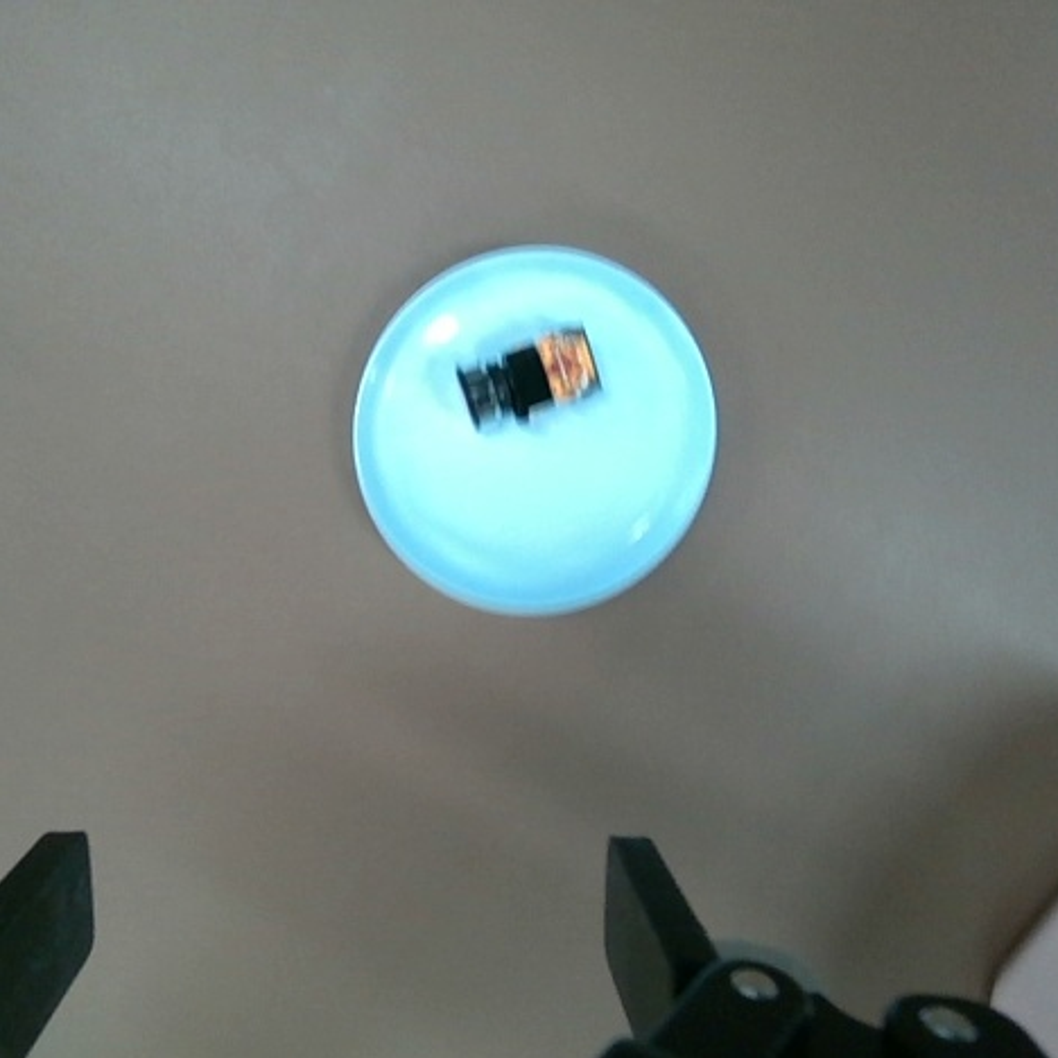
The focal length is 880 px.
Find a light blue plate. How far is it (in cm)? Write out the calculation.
Position in the image: (539, 518)
Opposite edges: (534, 247), (534, 613)
Apparent size = 613 - 247 = 366 px
Physical size ≈ 19.0 cm
Distance = focal length * physical size / apparent size = 880 * 19.0 / 366 = 45.7 cm
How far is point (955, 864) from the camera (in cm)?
50.5
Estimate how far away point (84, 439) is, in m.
0.48
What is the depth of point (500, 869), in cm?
52.0
